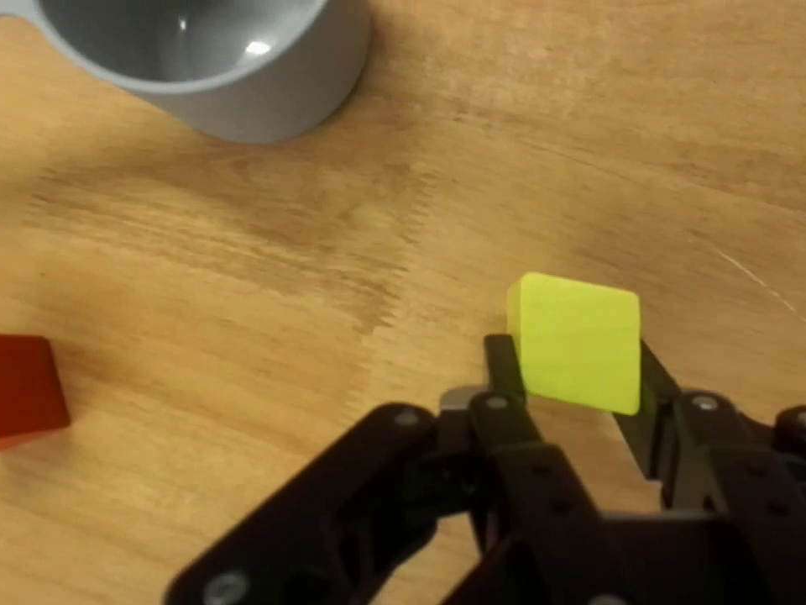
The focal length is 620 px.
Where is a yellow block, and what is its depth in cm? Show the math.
Location: (580, 344)
Opposite edges: (563, 402), (587, 282)
Span in the image = √((587 - 563)² + (402 - 282)²) = 122 px
True span ≈ 2.9 cm
Depth = focal length × true span / span in the image = 620 × 2.9 / 122 = 14.7 cm
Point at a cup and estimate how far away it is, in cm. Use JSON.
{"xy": [273, 105], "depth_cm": 17.3}
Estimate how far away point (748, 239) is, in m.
0.194
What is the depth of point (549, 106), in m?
0.202
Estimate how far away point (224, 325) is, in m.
0.205
